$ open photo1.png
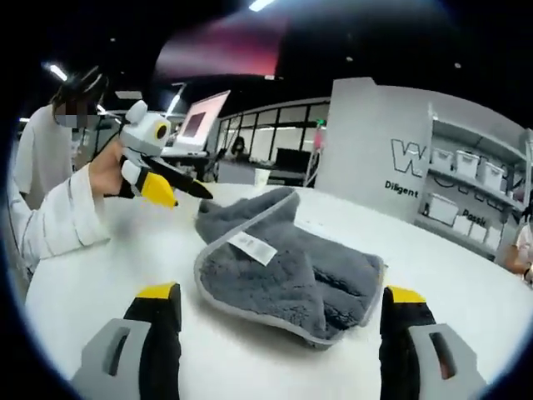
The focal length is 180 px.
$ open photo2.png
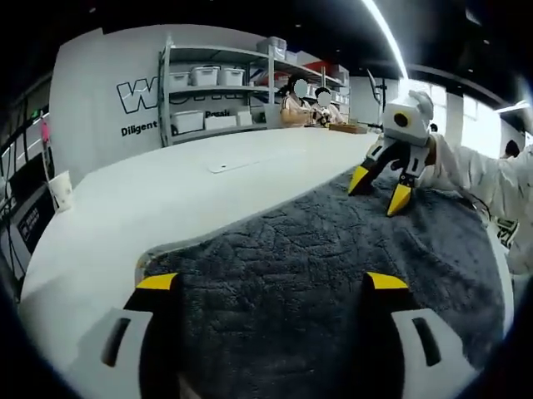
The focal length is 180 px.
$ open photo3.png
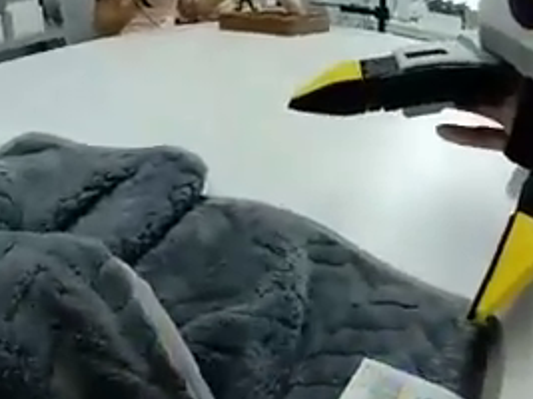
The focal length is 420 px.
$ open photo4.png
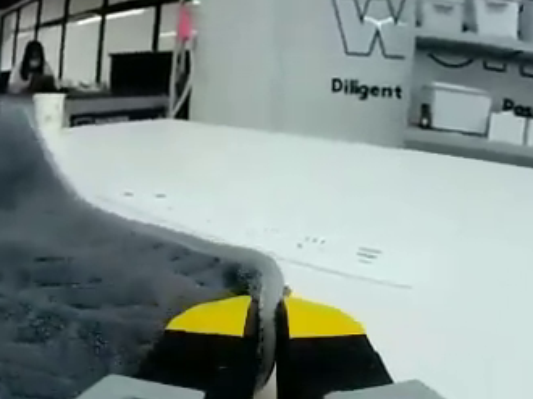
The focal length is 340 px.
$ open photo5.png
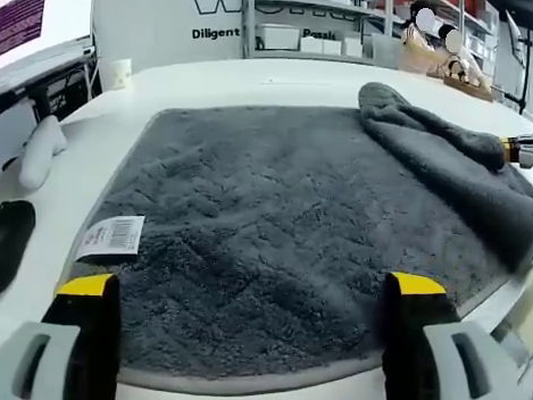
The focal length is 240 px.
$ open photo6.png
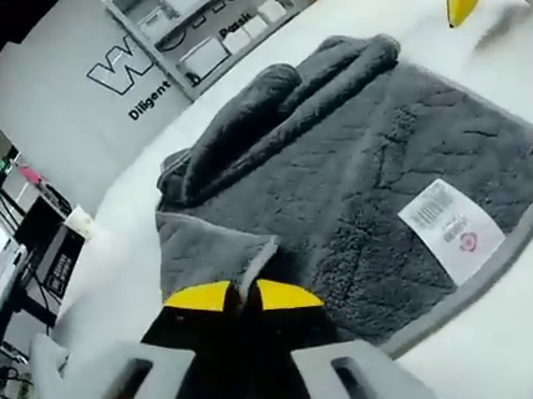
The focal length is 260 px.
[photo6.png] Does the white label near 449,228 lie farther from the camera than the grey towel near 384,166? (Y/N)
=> N
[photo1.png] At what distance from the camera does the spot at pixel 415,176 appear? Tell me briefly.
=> 1.85 m, roughly.
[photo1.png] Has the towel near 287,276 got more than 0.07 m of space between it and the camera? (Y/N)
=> Y
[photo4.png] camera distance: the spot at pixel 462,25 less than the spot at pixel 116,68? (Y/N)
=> Y
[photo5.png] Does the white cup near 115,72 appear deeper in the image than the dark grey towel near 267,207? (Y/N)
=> Y
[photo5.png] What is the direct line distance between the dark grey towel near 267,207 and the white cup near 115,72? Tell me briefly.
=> Looks like 0.67 m.
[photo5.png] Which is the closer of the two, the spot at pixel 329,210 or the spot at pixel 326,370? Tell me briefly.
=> The spot at pixel 326,370 is closest.
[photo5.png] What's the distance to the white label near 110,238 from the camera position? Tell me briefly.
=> Maybe 0.13 m.
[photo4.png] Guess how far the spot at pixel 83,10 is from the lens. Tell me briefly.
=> Roughly 3.80 m from the viewpoint.
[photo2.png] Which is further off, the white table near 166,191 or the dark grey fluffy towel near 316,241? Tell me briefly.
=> Probably the white table.
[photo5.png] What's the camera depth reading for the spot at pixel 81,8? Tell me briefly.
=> 0.20 m, roughly.
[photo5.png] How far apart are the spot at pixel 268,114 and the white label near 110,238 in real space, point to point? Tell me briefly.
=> 0.26 m or so.
